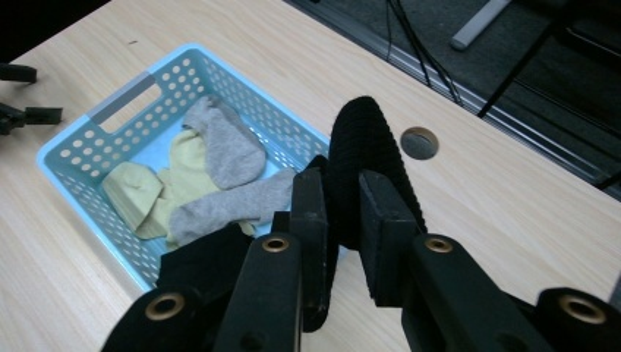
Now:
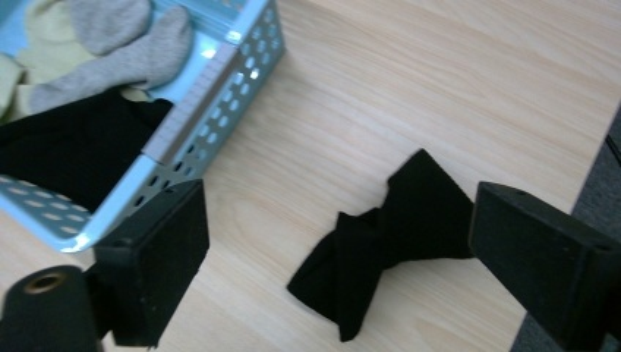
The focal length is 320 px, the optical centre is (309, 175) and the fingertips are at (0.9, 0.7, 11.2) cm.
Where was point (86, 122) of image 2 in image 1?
[219, 254]
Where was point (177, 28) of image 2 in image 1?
[287, 184]
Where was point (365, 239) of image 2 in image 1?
out of view
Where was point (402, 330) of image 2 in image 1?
out of view
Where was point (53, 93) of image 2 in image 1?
[190, 218]
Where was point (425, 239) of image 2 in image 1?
out of view
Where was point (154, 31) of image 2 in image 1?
[268, 181]
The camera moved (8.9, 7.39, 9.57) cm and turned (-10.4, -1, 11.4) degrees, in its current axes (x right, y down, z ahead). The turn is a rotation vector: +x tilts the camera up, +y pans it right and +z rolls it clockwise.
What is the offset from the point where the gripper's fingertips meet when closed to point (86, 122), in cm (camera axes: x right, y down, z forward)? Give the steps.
Same point in image 1: (219, 254)
Lens distortion: small
With the camera's turn undone = (219, 254) rotated by (10.4, 1, -11.4) degrees = (239, 209)
Disparity in x = 239 - 86 = 153 px
Pixels from centre = 239 - 309 = -70 px
Depth = (focal length * move right - pixels from centre * move ahead) / disparity = (320 * 8.9 - (-70) * 9.57) / 153 = (2848 - (-669.9)) / 153 = 3517.9 / 153 = 23.0 cm
Right of the camera ≈ -16.3 cm
Down from the camera ≈ -3.9 cm
Offset = (right, down, depth) - fingertips = (-16.3, -3.9, 23.0) - (0.9, 0.7, 11.2) = (-17.2, -4.6, 11.8) cm
If I closed now, would that point be between the fingertips? no
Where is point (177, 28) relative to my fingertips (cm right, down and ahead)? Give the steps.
Same point in image 1: (287, 184)
Lens distortion: small
With the camera's turn undone = (287, 184) rotated by (10.4, 1, -11.4) degrees = (289, 130)
Disparity in x = 289 - 177 = 112 px
Pixels from centre = 289 - 309 = -20 px
Depth = (focal length * move right - pixels from centre * move ahead) / disparity = (320 * 8.9 - (-20) * 9.57) / 112 = (2848 - (-191.4)) / 112 = 3039.4 / 112 = 27.1 cm
Right of the camera ≈ -11.3 cm
Down from the camera ≈ -12.6 cm
Offset = (right, down, depth) - fingertips = (-11.3, -12.6, 27.1) - (0.9, 0.7, 11.2) = (-12.2, -13.3, 15.9) cm
If I closed now, would that point be between the fingertips? no
